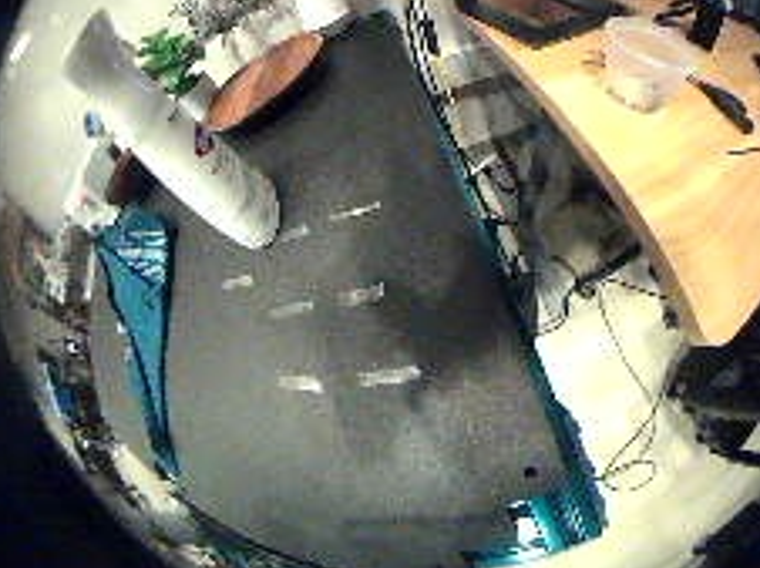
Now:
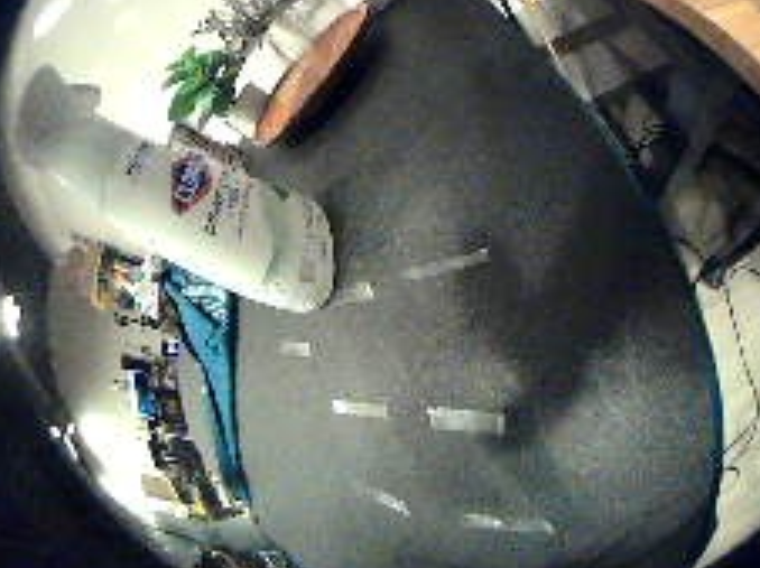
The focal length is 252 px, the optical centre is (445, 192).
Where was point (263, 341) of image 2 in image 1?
[204, 287]
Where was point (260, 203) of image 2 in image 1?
[240, 166]
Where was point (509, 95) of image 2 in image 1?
[404, 126]
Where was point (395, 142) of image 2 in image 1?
[330, 144]
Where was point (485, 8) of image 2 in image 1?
[405, 59]
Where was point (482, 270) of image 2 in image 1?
[375, 214]
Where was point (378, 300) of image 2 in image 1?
[311, 236]
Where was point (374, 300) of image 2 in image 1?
[308, 236]
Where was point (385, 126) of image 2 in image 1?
[323, 132]
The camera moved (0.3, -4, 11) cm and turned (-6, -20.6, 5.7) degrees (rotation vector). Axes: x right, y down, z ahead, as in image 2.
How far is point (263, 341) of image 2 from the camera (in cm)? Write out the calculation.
Same point in image 1: (204, 287)
Lens distortion: too large to triangulate
Estimated depth ≈ 18.7 cm
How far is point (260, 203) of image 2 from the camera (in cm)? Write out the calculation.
Same point in image 1: (240, 166)
Lens distortion: too large to triangulate
Estimated depth ≈ 14.0 cm
